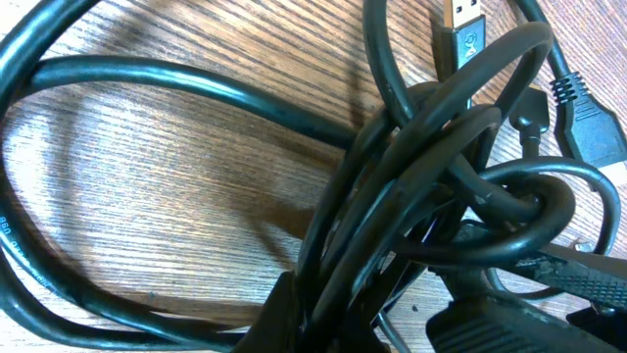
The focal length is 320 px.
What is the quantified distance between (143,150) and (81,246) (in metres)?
0.034

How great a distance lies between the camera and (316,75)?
0.352 ft

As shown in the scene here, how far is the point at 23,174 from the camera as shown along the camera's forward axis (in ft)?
0.268

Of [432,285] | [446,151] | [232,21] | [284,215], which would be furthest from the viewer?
[432,285]

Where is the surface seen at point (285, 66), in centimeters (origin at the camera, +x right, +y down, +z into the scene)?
(-0.9, -3.6, 10.2)

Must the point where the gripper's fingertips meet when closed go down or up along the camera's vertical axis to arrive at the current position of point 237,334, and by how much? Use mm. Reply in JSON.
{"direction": "down", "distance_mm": 27}

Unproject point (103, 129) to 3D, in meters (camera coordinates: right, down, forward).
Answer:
(-0.058, -0.013, 0.086)

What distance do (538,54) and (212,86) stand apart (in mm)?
98

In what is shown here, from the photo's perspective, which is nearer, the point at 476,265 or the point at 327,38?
the point at 476,265

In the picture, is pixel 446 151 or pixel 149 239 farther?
pixel 149 239

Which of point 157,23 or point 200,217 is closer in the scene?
point 157,23

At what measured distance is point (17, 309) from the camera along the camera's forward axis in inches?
3.41

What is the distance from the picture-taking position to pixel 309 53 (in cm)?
10.4

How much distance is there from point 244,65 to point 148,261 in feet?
0.227

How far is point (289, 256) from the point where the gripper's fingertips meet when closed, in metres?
0.030

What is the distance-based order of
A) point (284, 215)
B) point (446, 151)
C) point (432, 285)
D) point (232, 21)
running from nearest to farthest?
1. point (446, 151)
2. point (232, 21)
3. point (284, 215)
4. point (432, 285)

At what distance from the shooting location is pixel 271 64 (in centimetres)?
10.0

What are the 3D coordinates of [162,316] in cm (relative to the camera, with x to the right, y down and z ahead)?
(-5.1, 4.7, 10.7)

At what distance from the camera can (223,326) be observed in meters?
0.120

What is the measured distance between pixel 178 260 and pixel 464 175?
0.300ft

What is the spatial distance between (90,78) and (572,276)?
13.2cm

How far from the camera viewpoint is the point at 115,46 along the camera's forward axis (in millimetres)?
82

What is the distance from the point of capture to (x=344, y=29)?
107mm

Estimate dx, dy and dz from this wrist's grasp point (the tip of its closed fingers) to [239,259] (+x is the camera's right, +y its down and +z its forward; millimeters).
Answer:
(-26, -4, 20)

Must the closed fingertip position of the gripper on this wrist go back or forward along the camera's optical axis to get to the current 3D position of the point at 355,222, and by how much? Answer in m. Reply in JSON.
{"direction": "back", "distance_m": 0.017}

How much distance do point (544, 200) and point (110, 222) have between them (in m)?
0.123

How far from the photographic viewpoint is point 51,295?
0.092m
